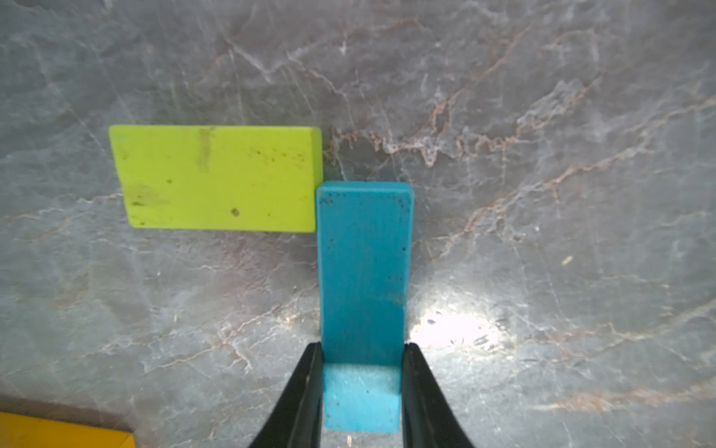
- point x=158, y=155 camera distance: 72 millimeters.
- estimated depth of point x=554, y=151: 82 millimeters.
- camera range to point x=162, y=277: 101 millimeters.
